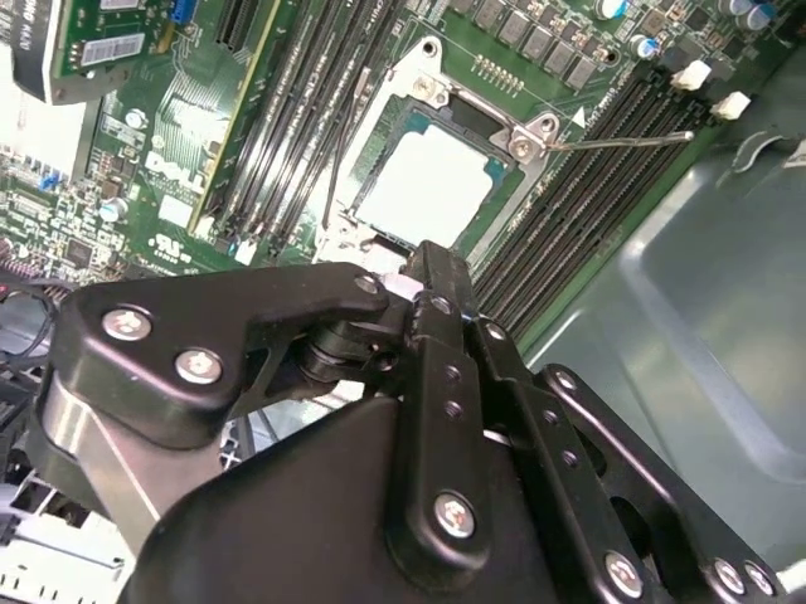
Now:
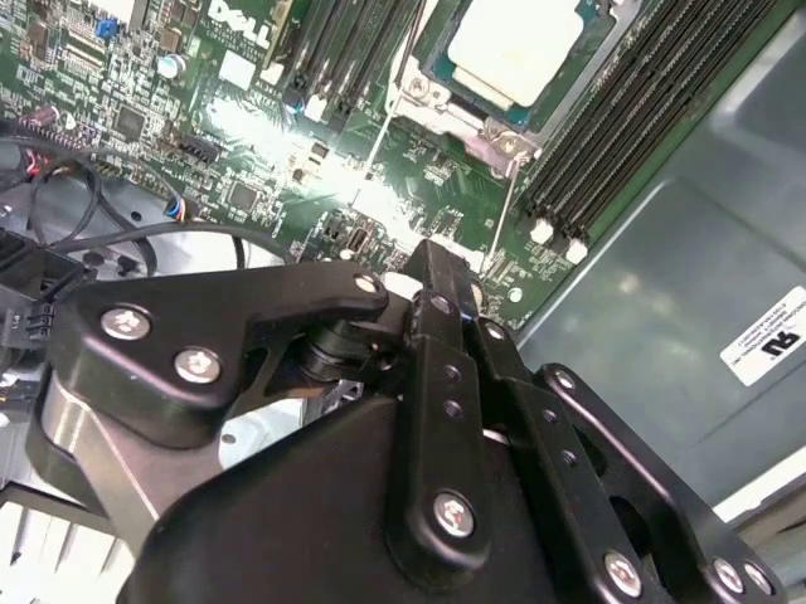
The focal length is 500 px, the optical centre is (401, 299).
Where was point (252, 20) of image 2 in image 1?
[186, 171]
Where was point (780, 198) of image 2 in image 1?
[659, 366]
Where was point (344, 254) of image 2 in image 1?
hidden
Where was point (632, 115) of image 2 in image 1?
[547, 251]
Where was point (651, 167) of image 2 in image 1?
[569, 294]
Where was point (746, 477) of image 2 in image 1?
out of view
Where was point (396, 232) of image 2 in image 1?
hidden
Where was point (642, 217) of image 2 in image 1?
[561, 340]
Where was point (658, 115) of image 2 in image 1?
[571, 251]
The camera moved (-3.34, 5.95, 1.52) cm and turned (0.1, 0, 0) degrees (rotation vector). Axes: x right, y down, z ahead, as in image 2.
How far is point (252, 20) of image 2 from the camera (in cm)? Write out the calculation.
In image 1: (186, 171)
Lens distortion: small
With the camera's turn undone = (186, 171) rotated by (-0.1, 0, 0) degrees = (186, 172)
Shift in y = 172 - 20 = 152 px
Pixels from centre = 172 - 299 = -127 px
Depth = (focal length * move down - pixels from centre * move ahead) / shift = (500 * 5.95 - (-127) * 1.52) / 152 = (2975 - (-193.04)) / 152 = 3168.04 / 152 = 20.8 cm
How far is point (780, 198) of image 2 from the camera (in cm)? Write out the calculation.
In image 1: (659, 366)
Lens distortion: small
With the camera's turn undone = (659, 366) rotated by (-0.1, 0, 0) degrees = (659, 367)
Shift in y = 367 - 198 = 169 px
Pixels from centre = 367 - 299 = 68 px
Depth = (focal length * move down - pixels from centre * move ahead) / shift = (500 * 5.95 - 68 * 1.52) / 169 = (2975 - 103.36) / 169 = 2871.64 / 169 = 17.0 cm
